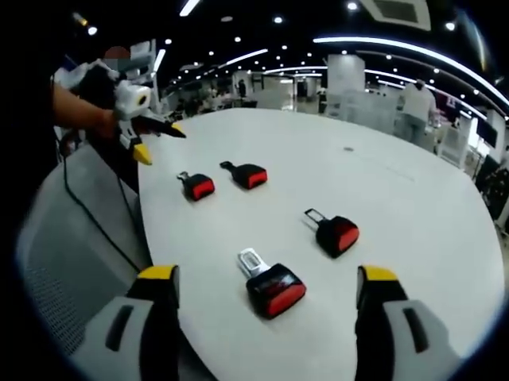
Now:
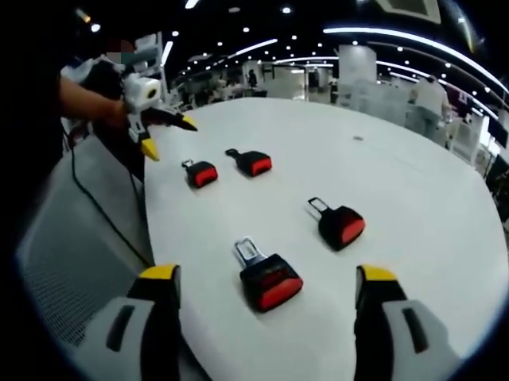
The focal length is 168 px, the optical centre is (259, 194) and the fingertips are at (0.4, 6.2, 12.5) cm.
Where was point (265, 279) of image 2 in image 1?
[270, 288]
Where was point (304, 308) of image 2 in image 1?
[307, 313]
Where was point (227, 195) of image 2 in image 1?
[225, 208]
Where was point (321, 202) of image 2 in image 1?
[317, 212]
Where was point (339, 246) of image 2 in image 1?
[336, 253]
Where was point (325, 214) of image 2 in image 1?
[322, 224]
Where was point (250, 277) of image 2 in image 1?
[256, 286]
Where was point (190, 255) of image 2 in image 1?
[192, 266]
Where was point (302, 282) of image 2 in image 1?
[305, 288]
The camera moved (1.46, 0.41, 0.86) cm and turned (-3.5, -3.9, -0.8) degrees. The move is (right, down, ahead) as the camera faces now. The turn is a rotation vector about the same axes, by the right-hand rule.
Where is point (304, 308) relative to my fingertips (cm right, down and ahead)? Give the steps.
In image 1: (307, 313)
Lens distortion: too large to triangulate
Estimated depth ≈ 13.4 cm
Right of the camera ≈ 4.4 cm
Down from the camera ≈ 11.3 cm
From the fingertips = (right, down, depth) - fingertips = (4.4, 11.3, 13.4) - (0.4, 6.2, 12.5) = (4.0, 5.1, 0.9) cm
Between the fingers? no
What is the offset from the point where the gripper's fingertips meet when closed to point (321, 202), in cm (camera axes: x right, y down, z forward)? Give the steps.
In image 1: (317, 212)
Lens distortion: small
Corrected for the turn = (317, 212) rotated by (3.5, 3.9, 0.8) degrees = (330, 203)
Shift in x = 330 - 321 = 9 px, too small to triangulate
Estimated depth ≈ 24.5 cm
Right of the camera ≈ 9.5 cm
Down from the camera ≈ 1.2 cm
From the fingertips = (right, down, depth) - fingertips = (9.5, 1.2, 24.5) - (0.4, 6.2, 12.5) = (9.1, -5.0, 12.0) cm
Between the fingers? no
